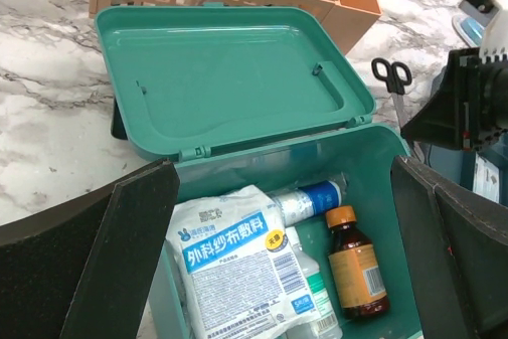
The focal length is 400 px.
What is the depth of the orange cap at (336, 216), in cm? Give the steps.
Physical span ≈ 2.8 cm
Edge pixels: (326, 219), (353, 212)
Span in pixels = √((353 − 326)² + (219 − 212)²) = 28 px
Distance from the camera = focal length × physical span ÷ span in pixels = 400 × 2.8 ÷ 28 = 40.0 cm
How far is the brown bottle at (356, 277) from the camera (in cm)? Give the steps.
Physical span ≈ 9.8 cm
Edge pixels: (336, 208), (368, 315)
Span in pixels = √((368 − 336)² + (315 − 208)²) = 112 px
Distance from the camera = focal length × physical span ÷ span in pixels = 400 × 9.8 ÷ 112 = 35.0 cm
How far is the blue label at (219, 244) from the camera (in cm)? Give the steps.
Physical span ≈ 6.8 cm
Edge pixels: (185, 261), (265, 222)
Span in pixels = √((265 − 185)² + (261 − 222)²) = 89 px
Distance from the camera = focal length × physical span ÷ span in pixels = 400 × 6.8 ÷ 89 = 30.6 cm
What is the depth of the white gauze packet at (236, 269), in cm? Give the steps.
Physical span ≈ 8.3 cm
Edge pixels: (184, 287), (292, 250)
Span in pixels = √((292 − 184)² + (287 − 250)²) = 114 px
Distance from the camera = focal length × physical span ÷ span in pixels = 400 × 8.3 ÷ 114 = 29.1 cm
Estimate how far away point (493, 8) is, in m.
0.36
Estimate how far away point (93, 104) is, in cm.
36.7
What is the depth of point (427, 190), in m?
0.11
